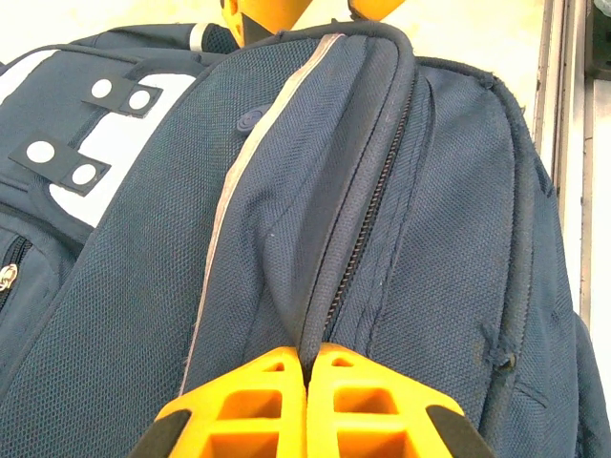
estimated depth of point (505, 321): 0.102 meters
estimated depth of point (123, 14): 0.421 meters
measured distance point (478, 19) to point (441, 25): 0.038 meters
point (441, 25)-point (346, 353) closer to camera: point (346, 353)
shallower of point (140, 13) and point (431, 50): point (431, 50)
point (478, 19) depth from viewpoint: 0.374 meters
